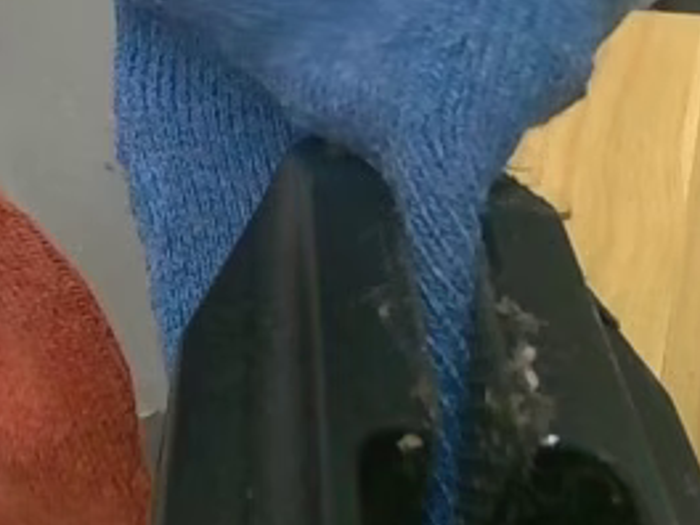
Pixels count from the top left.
Where along the depth axis is pixel 608,478, counting from the camera?
0.064 meters
Where along the depth axis is pixel 690,295, counting from the camera?
0.375 meters
Where along the depth axis is pixel 234,285, counting from the camera?
0.074 meters
Where along the depth axis is pixel 672,475, counting from the camera?
0.069 meters
Where along the depth axis is pixel 661,274, counting from the camera?
0.387 meters
Where along the depth axis is pixel 629,123, counting from the camera?
0.457 meters
